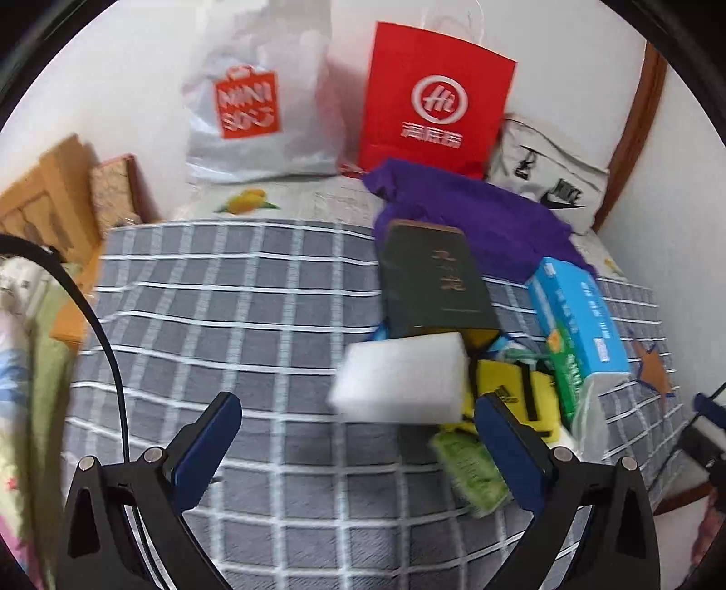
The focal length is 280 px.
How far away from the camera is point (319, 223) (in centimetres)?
30.0

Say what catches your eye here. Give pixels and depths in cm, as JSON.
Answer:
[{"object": "blurred white sponge", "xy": [399, 377], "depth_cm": 16.2}, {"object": "grey checked cloth", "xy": [254, 291], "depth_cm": 25.0}, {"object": "green wipes pack", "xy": [472, 468], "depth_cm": 15.7}, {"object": "dark green box", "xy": [431, 282], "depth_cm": 20.4}, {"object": "blue tissue pack", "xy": [576, 313], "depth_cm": 22.5}, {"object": "yellow pouch", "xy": [513, 386], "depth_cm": 19.3}]

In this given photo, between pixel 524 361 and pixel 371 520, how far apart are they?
0.18m

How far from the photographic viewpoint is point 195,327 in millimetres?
219

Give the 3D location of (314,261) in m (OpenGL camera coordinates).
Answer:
(-0.044, 0.054, -0.275)

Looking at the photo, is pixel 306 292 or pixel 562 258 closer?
pixel 306 292

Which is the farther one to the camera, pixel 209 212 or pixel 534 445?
pixel 209 212

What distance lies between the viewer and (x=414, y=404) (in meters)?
0.15

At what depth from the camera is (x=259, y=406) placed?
0.618ft

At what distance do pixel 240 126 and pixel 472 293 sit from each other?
1.117 ft

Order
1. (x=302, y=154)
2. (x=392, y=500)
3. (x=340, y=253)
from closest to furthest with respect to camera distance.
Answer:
(x=392, y=500), (x=340, y=253), (x=302, y=154)

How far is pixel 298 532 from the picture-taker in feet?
0.46

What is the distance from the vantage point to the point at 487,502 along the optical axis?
142 millimetres

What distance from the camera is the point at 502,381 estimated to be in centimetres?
19.9

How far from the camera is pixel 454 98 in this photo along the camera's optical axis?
1.040 ft

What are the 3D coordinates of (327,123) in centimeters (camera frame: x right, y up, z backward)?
(-4.3, 27.2, -32.6)

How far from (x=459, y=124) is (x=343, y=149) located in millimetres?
198

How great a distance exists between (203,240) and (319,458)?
24.8 centimetres
